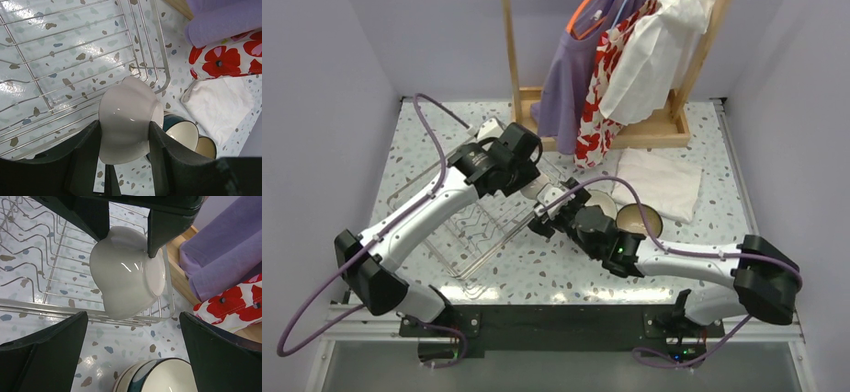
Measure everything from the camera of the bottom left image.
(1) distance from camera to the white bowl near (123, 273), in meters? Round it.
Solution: 0.13 meters, roughly.
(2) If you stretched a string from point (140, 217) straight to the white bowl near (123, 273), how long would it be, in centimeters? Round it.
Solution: Straight line: 49 centimeters.
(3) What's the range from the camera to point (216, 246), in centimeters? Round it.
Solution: Close to 28 centimeters.
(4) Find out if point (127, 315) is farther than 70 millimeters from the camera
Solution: Yes.
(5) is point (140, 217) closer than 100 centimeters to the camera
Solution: Yes.
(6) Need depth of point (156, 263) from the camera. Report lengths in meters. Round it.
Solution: Somewhere near 0.16 meters.
